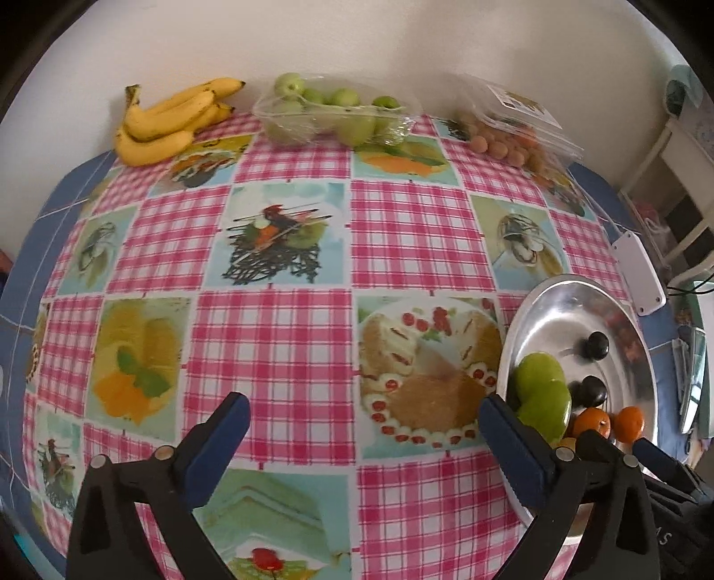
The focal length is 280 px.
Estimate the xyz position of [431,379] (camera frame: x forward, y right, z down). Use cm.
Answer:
(18.0, 4.8, 4.5)

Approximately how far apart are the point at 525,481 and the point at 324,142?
334 mm

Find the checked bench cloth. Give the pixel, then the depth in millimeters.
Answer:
(277,339), 182 millimeters

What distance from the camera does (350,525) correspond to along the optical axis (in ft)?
0.446

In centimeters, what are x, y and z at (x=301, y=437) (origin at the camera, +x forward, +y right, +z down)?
(15.8, -3.8, 7.7)

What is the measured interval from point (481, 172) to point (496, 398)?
11.35 inches

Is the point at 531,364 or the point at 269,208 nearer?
the point at 531,364

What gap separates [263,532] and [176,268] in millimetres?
217

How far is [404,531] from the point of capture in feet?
0.444

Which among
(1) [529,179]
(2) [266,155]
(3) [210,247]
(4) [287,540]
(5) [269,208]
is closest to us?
(4) [287,540]

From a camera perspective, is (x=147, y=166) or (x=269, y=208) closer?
(x=269, y=208)

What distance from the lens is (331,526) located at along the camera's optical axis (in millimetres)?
134

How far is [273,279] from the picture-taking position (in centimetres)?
20.0

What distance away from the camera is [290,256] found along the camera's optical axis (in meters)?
0.210

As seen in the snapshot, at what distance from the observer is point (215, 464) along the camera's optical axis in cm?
7.1

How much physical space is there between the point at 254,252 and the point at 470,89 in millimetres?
341

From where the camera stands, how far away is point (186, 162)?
0.843 feet

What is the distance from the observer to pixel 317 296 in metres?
0.197
